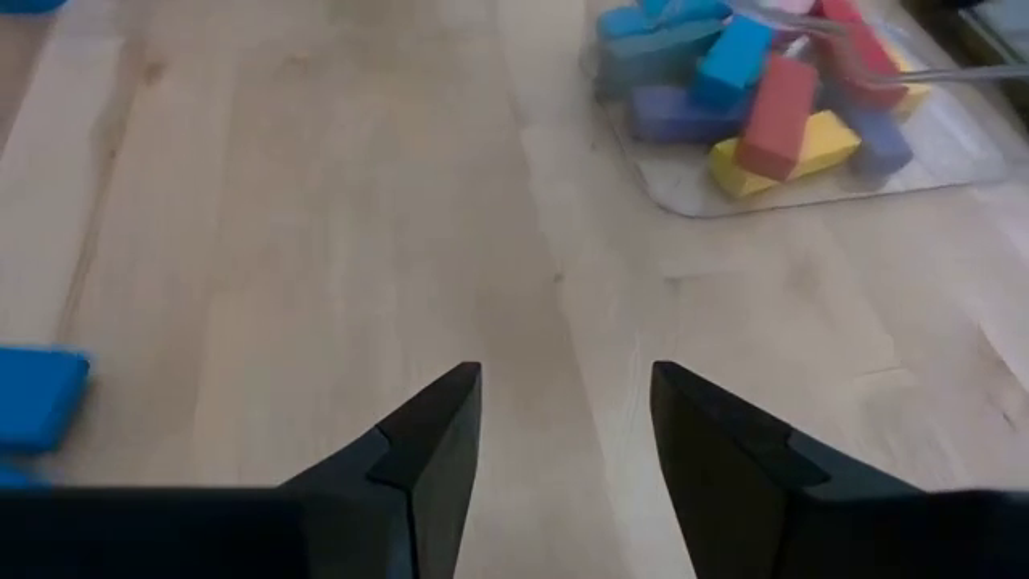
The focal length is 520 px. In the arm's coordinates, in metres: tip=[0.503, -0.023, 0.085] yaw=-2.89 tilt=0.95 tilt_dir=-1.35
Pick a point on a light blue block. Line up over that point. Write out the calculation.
Light blue block: pixel (733, 61)
Going straight down, the gripper lands at: (540, 481)
Error right in the picture ≈ 0.097 m
Error up in the picture ≈ 0.193 m
Picture right, in the arm's axes = (cos(yaw), sin(yaw)) = (cos(-2.89), sin(-2.89)) = (-0.969, -0.249)
Picture up, in the arm's axes = (-sin(yaw), cos(yaw)) = (0.249, -0.969)
Move = error right * picture right + error up * picture up = 0.097 * (-0.969, -0.249) + 0.193 * (0.249, -0.969) = (-0.046, -0.211) m
New position = tip + move = (0.503, -0.023) + (-0.046, -0.211) = (0.457, -0.234) m
Length of the move = sqrt((-0.046)^2 + (-0.211)^2) = 0.216 m
Lined up before the move (within 0.02 m)? 0.216 >= 0.02, so no
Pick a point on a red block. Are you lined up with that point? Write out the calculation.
Red block: pixel (769, 145)
Going straight down, the gripper lands at: (540, 481)
Error right in the picture ≈ 0.103 m
Error up in the picture ≈ 0.138 m
Picture right, in the arm's axes = (cos(yaw), sin(yaw)) = (cos(-2.89), sin(-2.89)) = (-0.969, -0.249)
Picture up, in the arm's axes = (-sin(yaw), cos(yaw)) = (0.249, -0.969)
Move = error right * picture right + error up * picture up = 0.103 * (-0.969, -0.249) + 0.138 * (0.249, -0.969) = (-0.065, -0.159) m
New position = tip + move = (0.503, -0.023) + (-0.065, -0.159) = (0.438, -0.182) m
Length of the move = sqrt((-0.065)^2 + (-0.159)^2) = 0.172 m
Lined up (within 0.02 m)? 0.172 >= 0.02, so no
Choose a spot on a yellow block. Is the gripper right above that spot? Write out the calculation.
Yellow block: pixel (830, 142)
Going straight down, the gripper lands at: (540, 481)
Error right in the picture ≈ 0.145 m
Error up in the picture ≈ 0.158 m
Picture right, in the arm's axes = (cos(yaw), sin(yaw)) = (cos(-2.89), sin(-2.89)) = (-0.969, -0.249)
Picture up, in the arm's axes = (-sin(yaw), cos(yaw)) = (0.249, -0.969)
Move = error right * picture right + error up * picture up = 0.145 * (-0.969, -0.249) + 0.158 * (0.249, -0.969) = (-0.101, -0.189) m
New position = tip + move = (0.503, -0.023) + (-0.101, -0.189) = (0.402, -0.212) m
Length of the move = sqrt((-0.101)^2 + (-0.189)^2) = 0.214 m
Lined up (within 0.02 m)? 0.214 >= 0.02, so no
